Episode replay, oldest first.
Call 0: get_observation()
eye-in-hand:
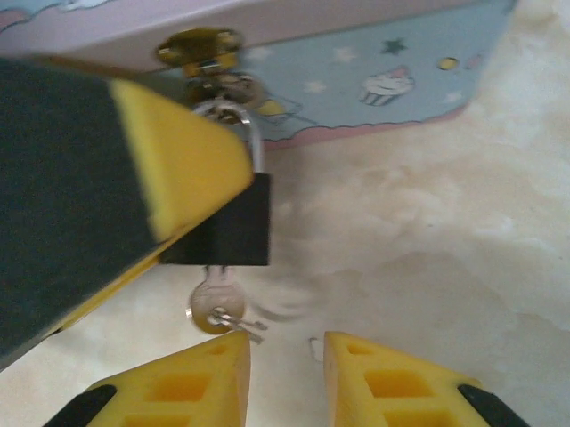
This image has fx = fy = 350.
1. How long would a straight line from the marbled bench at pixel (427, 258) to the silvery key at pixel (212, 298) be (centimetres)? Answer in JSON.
{"answer_cm": 7.5}
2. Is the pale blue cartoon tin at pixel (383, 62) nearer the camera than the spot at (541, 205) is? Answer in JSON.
{"answer": true}
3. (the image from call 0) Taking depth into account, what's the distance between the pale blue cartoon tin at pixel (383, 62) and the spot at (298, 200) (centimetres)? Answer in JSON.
{"answer_cm": 5.9}
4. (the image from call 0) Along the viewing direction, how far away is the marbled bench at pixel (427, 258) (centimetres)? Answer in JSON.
{"answer_cm": 12.4}
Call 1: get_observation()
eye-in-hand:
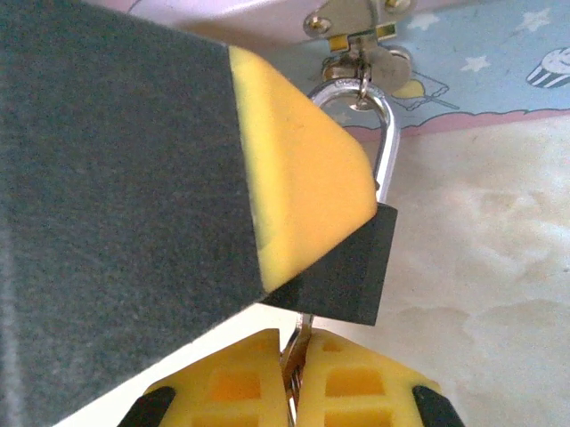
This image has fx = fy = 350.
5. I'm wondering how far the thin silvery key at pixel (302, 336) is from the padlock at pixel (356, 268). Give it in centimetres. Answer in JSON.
{"answer_cm": 2.5}
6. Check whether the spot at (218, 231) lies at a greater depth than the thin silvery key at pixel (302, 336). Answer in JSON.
{"answer": false}
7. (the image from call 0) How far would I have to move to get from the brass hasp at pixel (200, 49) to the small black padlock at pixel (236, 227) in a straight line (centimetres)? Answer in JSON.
{"answer_cm": 4.8}
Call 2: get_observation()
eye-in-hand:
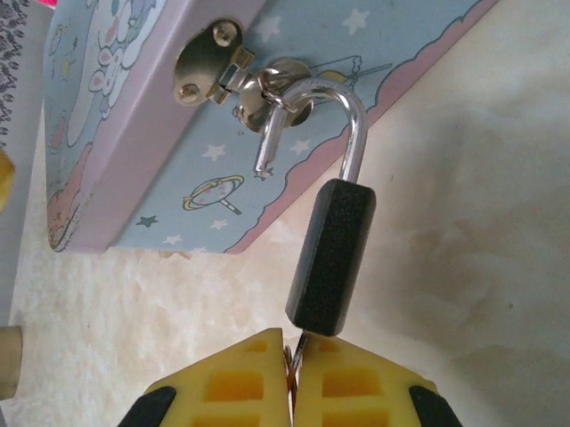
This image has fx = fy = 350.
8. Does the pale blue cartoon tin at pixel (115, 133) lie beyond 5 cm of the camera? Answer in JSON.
{"answer": true}
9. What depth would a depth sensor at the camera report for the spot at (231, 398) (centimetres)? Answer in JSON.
{"answer_cm": 7.2}
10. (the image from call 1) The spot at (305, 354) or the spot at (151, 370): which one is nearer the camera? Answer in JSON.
{"answer": "spot at (305, 354)"}
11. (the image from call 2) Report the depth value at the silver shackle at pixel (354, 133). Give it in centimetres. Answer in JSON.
{"answer_cm": 8.0}
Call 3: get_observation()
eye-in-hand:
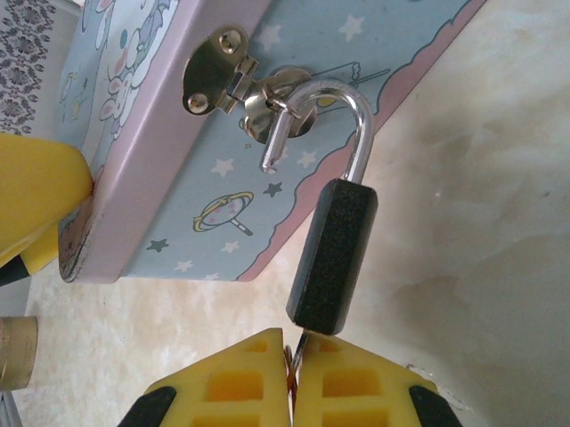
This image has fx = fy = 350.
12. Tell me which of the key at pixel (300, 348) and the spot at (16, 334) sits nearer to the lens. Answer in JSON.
{"answer": "key at pixel (300, 348)"}
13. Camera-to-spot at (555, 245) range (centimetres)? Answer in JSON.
{"answer_cm": 8.1}
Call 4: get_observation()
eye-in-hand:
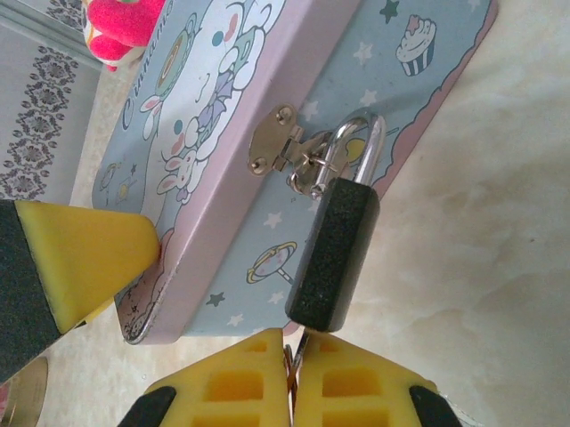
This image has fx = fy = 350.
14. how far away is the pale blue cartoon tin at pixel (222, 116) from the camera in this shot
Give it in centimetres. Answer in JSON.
{"answer_cm": 10.5}
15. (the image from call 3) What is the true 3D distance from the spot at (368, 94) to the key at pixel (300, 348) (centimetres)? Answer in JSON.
{"answer_cm": 7.7}
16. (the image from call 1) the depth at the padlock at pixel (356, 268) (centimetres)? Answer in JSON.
{"answer_cm": 6.9}
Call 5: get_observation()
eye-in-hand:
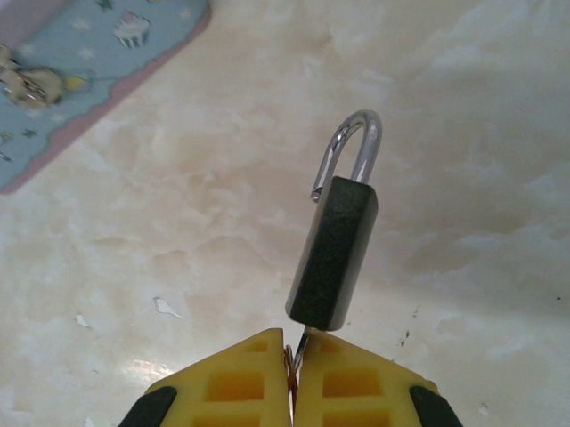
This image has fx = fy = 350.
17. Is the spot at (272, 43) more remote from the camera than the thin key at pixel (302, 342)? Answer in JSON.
{"answer": true}
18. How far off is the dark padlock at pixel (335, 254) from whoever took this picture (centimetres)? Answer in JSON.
{"answer_cm": 6.6}
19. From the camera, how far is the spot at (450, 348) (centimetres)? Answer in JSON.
{"answer_cm": 14.8}
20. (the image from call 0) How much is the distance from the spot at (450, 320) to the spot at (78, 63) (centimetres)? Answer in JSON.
{"answer_cm": 13.3}
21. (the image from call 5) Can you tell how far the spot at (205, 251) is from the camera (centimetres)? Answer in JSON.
{"answer_cm": 17.7}
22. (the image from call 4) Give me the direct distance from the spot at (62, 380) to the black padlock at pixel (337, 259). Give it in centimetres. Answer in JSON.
{"answer_cm": 48.7}
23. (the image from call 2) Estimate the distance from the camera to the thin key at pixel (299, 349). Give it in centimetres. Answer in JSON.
{"answer_cm": 7.9}
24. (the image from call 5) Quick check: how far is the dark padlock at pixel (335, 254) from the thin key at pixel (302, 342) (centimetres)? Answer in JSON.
{"answer_cm": 2.9}
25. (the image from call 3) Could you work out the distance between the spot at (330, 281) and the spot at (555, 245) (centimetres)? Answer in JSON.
{"answer_cm": 5.7}
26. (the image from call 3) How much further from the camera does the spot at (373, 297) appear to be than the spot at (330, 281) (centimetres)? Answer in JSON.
{"answer_cm": 4.8}
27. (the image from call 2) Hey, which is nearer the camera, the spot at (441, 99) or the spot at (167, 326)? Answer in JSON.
{"answer": "spot at (441, 99)"}
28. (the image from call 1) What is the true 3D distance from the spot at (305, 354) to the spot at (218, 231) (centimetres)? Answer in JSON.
{"answer_cm": 4.4}
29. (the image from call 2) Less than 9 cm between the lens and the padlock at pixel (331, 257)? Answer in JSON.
{"answer": true}
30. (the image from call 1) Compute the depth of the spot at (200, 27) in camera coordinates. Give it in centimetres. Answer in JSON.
{"answer_cm": 7.6}
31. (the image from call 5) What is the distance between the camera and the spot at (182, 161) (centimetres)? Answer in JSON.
{"answer_cm": 18.3}
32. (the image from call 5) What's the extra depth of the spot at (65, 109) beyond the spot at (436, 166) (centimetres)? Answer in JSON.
{"answer_cm": 2.4}
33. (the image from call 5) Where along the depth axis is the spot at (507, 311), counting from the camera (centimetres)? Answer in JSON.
{"answer_cm": 14.4}
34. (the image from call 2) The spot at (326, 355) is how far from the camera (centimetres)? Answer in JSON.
{"answer_cm": 7.6}
